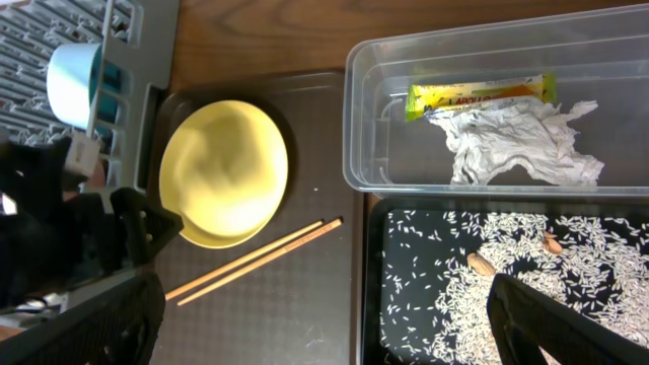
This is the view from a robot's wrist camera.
Compared with the spot at pixel (44, 153), is the spot at pixel (137, 114) closer to the camera? Reply YES or NO.
NO
What's the camera's distance to the spot at pixel (35, 223) in centimetres? Tell me briefly.
Depth: 23.1cm.
Is the spot at pixel (149, 214) more in the foreground than the spot at pixel (281, 56)? Reply YES or NO.
YES
